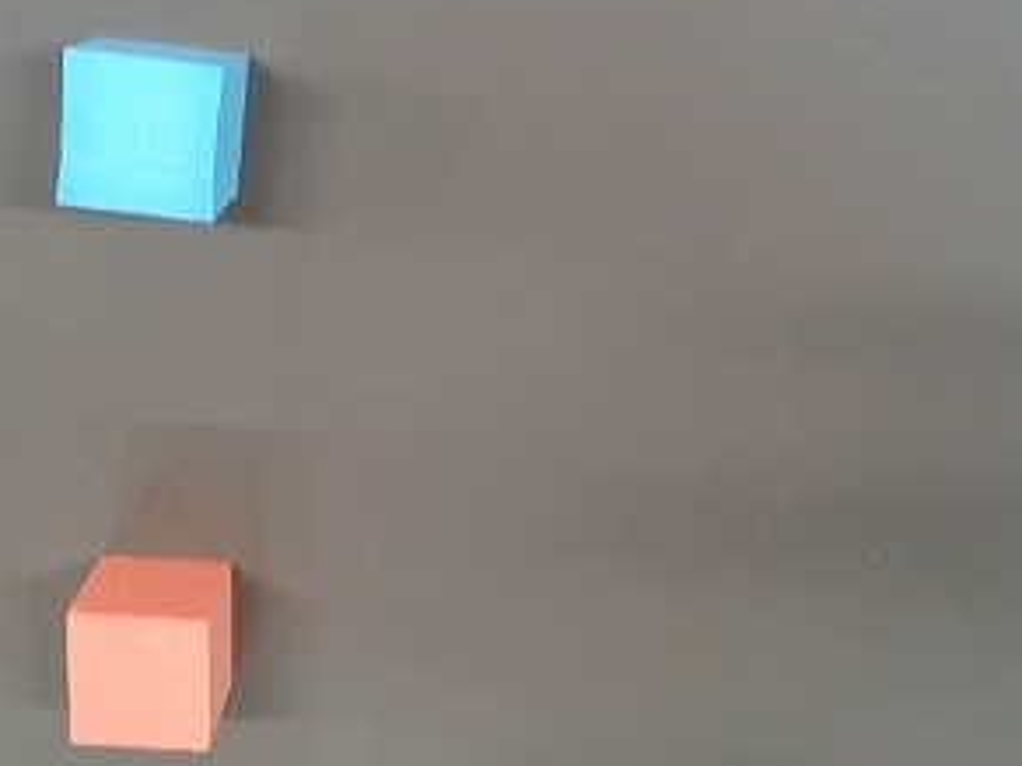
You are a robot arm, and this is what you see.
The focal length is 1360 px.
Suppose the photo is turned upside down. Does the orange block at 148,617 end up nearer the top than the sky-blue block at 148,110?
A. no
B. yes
B
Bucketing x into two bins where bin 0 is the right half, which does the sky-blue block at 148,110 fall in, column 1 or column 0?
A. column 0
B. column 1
B
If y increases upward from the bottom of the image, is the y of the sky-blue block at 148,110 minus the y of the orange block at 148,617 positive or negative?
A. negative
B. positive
B
